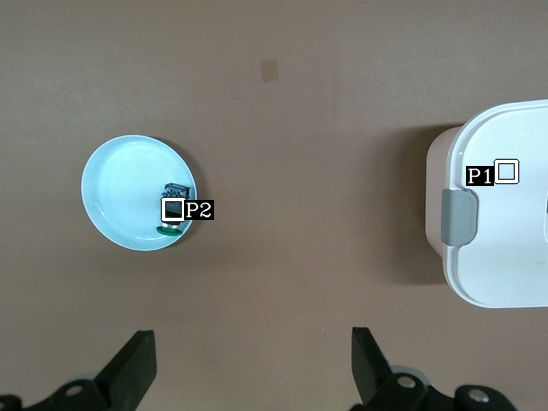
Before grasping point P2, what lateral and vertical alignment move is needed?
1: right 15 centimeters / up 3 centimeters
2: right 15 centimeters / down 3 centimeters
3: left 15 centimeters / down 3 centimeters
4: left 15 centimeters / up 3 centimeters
4
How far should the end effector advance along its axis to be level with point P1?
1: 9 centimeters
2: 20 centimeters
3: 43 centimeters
2
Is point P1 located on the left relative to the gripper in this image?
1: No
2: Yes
1
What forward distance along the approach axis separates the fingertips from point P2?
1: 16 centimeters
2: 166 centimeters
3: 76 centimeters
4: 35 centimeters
4
